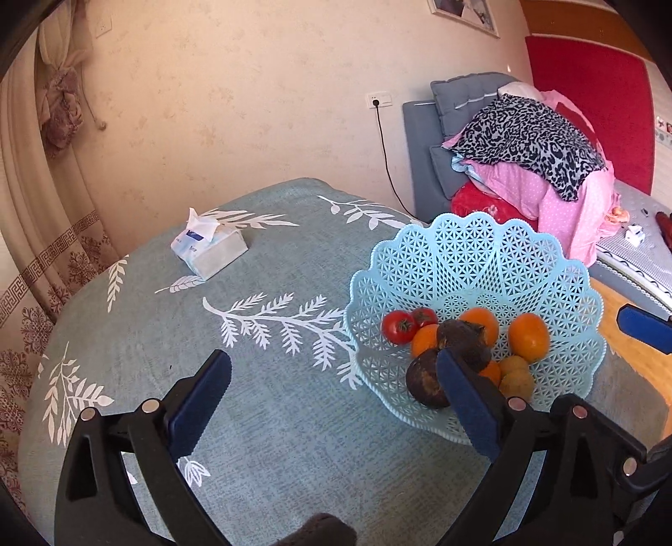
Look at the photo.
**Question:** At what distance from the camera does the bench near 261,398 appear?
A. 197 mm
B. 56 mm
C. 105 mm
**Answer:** A

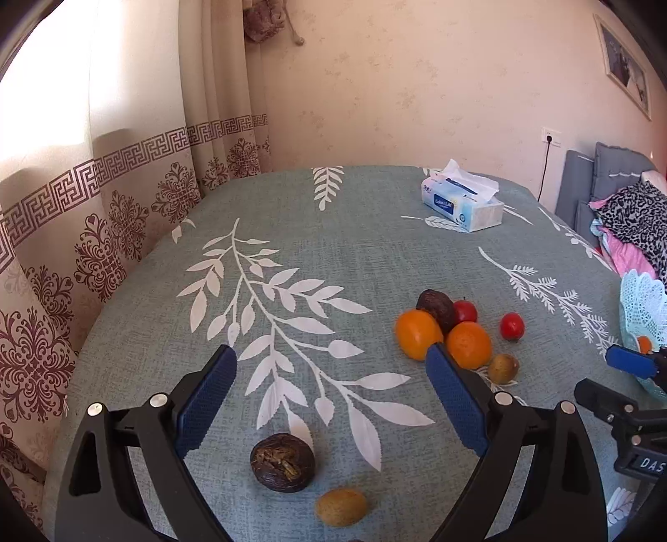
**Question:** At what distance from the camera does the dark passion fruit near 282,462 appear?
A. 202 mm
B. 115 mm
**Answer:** B

